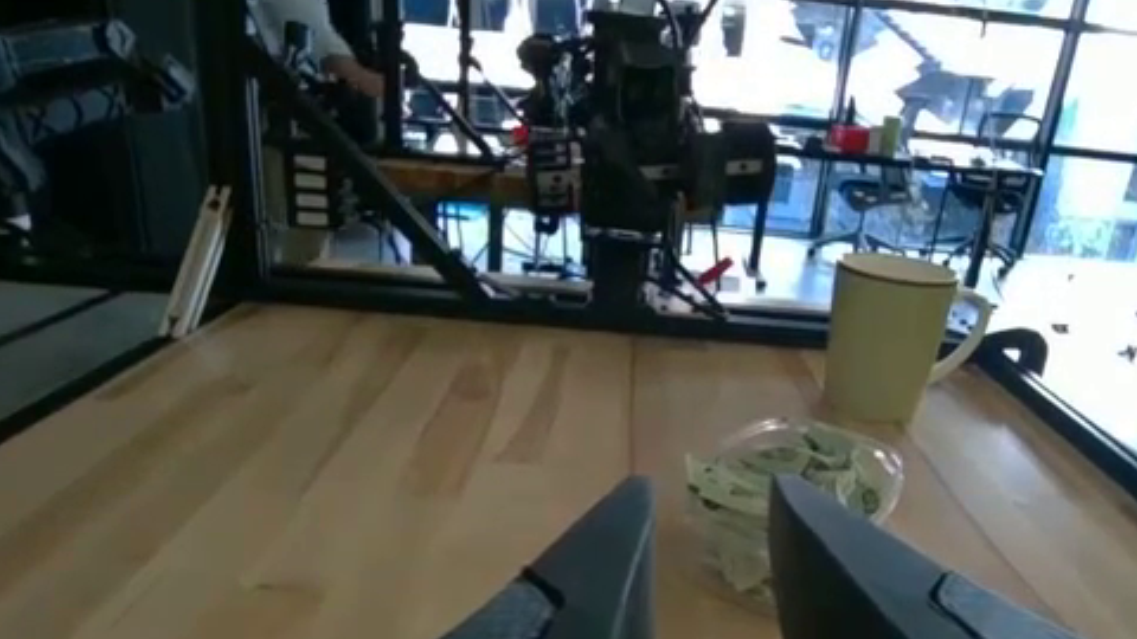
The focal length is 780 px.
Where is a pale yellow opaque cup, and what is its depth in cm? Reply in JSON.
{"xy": [894, 292], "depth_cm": 58.6}
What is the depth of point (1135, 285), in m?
4.37
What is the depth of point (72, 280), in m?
0.73
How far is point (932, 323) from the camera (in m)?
0.60
